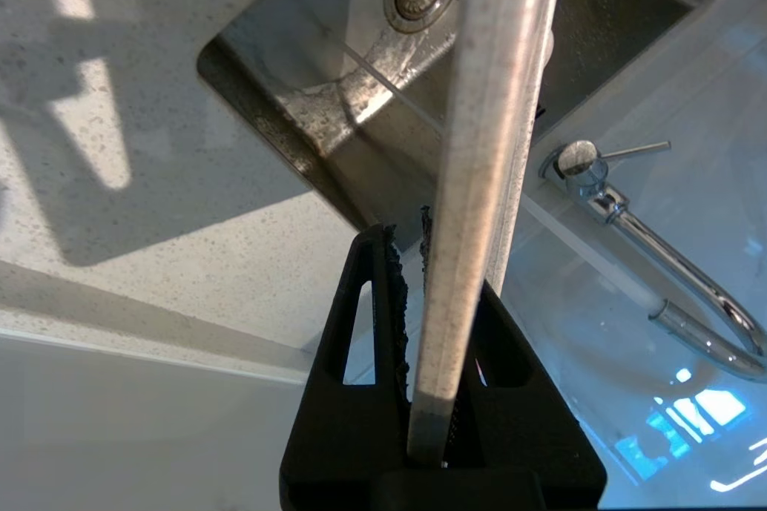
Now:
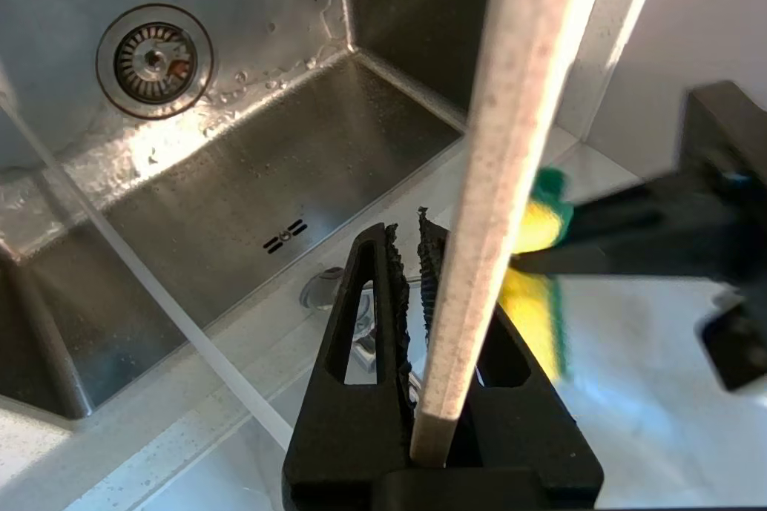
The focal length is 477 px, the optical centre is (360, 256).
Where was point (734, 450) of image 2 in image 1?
out of view
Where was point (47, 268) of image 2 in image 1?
[343, 159]
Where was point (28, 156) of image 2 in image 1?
[337, 73]
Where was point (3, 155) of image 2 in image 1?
[324, 75]
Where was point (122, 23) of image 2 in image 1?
out of view
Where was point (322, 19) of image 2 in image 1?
out of view
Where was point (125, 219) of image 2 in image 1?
[394, 116]
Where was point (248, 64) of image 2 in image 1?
out of view
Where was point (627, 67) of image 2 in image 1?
out of view
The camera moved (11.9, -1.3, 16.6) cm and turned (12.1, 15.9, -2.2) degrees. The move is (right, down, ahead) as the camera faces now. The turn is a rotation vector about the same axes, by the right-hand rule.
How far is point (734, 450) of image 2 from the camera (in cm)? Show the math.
Match in image 1: out of view, so can't triangulate
Depth ≈ 46.4 cm
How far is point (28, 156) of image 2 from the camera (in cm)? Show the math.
Match in image 1: (337, 73)
Lens distortion: small
Without the rotation = (337, 73) rotated by (-12.1, -15.9, 2.2) degrees = (209, 172)
Disparity in x = 209 - 28 = 181 px
Pixels from centre = 209 - 360 = -151 px
Depth = (focal length · move right - pixels from centre · move ahead) / disparity = (477 · 11.9 - (-151) · 16.6) / 181 = (5676.3 - (-2506.6)) / 181 = 8182.9 / 181 = 45.2 cm
